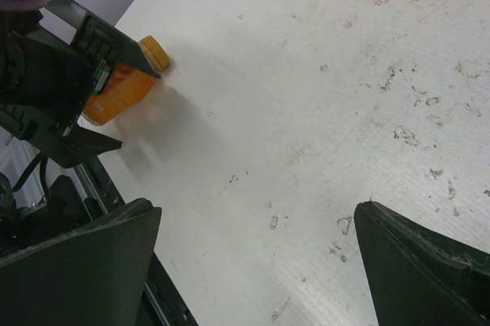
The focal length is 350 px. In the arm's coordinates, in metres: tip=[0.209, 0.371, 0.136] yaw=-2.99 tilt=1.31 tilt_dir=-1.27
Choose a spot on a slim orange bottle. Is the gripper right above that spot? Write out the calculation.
Slim orange bottle: pixel (129, 84)
Where the gripper would land: (347, 248)
Offset right in the picture ≈ -0.221 m
Offset up in the picture ≈ 0.197 m
Picture right, in the arm's axes = (cos(yaw), sin(yaw)) = (cos(-2.99), sin(-2.99)) = (-0.989, -0.151)
Picture up, in the arm's axes = (-sin(yaw), cos(yaw)) = (0.151, -0.989)
Move = offset right × picture right + offset up × picture up = -0.221 × (-0.989, -0.151) + 0.197 × (0.151, -0.989) = (0.248, -0.161) m
Goal = tip + move = (0.209, 0.371) + (0.248, -0.161) = (0.457, 0.210) m
Distance to move = √(0.248² + (-0.161)²) = 0.296 m
Lined up (within 0.02 m)? 0.296 ≥ 0.02, so no
